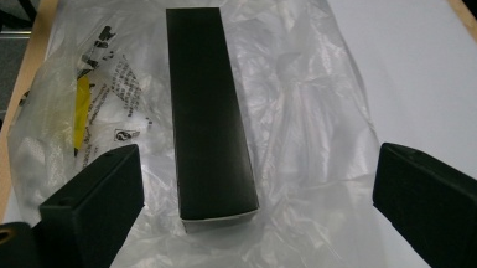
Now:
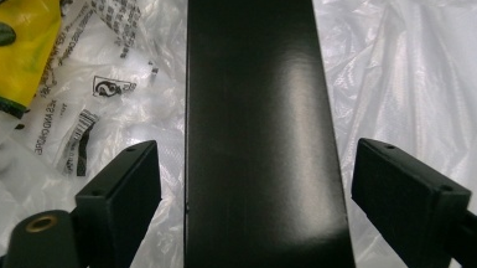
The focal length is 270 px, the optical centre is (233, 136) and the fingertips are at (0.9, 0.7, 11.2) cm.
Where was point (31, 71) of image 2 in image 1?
[78, 129]
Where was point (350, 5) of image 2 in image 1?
[266, 74]
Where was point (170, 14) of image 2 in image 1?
[157, 88]
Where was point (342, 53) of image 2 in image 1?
[264, 102]
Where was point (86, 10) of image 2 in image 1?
[104, 89]
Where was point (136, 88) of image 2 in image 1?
[140, 134]
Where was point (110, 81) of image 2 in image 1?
[124, 131]
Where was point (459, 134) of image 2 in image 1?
[330, 143]
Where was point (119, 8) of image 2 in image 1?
[128, 88]
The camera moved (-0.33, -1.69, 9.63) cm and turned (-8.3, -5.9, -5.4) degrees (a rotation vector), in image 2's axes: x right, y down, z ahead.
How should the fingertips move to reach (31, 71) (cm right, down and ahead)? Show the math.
In image 1: (78, 129)
Lens distortion: small
Without the rotation = (78, 129) rotated by (8.3, 5.9, 5.4) degrees = (114, 78)
Parallax in x = 114 - 31 = 83 px
Pixels from centre = 114 - 233 = -119 px
Depth = (focal length * move right - pixels from centre * move ahead) / parallax = (270 * (-0.33) - (-119) * 9.63) / 83 = (-89.1 - (-1145.97)) / 83 = 1056.87 / 83 = 12.7 cm
Right of the camera = (x - centre x) * depth / focal length = (31 - 233) * 12.7 / 270 = -9.5 cm
Down from the camera = (y - centre y) * depth / focal length = (71 - 136) * 12.7 / 270 = -3.1 cm
Offset = (right, down, depth) - fingertips = (-9.5, -3.1, 12.7) - (0.9, 0.7, 11.2) = (-10.4, -3.8, 1.5) cm
Between the fingers? no
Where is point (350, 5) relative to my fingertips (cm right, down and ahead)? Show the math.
In image 1: (266, 74)
Lens distortion: small
Without the rotation = (266, 74) rotated by (8.3, 5.9, 5.4) degrees = (305, 34)
Parallax in x = 305 - 350 = -45 px
Pixels from centre = 305 - 233 = 72 px
Depth = (focal length * move right - pixels from centre * move ahead) / parallax = (270 * (-0.33) - 72 * 9.63) / (-45) = (-89.1 - 693.36) / (-45) = -782.46 / (-45) = 17.4 cm
Right of the camera = (x - centre x) * depth / focal length = (350 - 233) * 17.4 / 270 = 7.5 cm
Down from the camera = (y - centre y) * depth / focal length = (5 - 136) * 17.4 / 270 = -8.4 cm
Offset = (right, down, depth) - fingertips = (7.5, -8.4, 17.4) - (0.9, 0.7, 11.2) = (6.6, -9.1, 6.2) cm
Between the fingers? no
